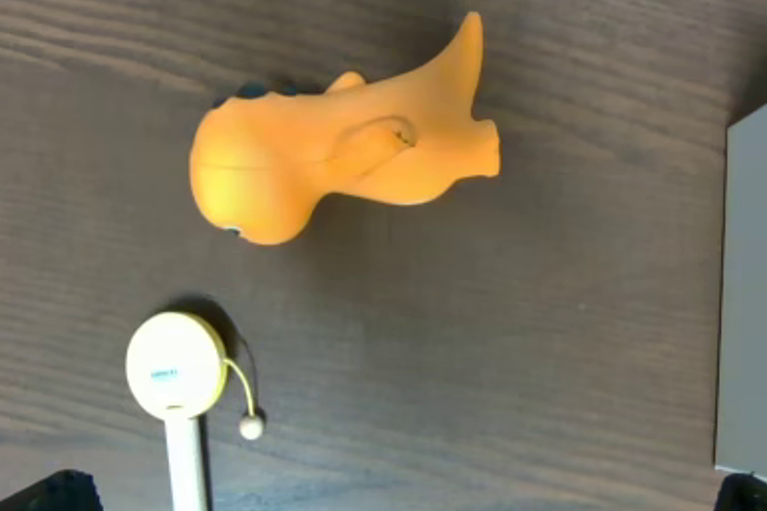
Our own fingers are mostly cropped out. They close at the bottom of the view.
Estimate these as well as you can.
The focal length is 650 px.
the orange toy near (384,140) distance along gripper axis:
18.8cm
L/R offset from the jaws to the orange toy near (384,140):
left 0.5cm
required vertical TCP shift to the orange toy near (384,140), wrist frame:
up 0.8cm
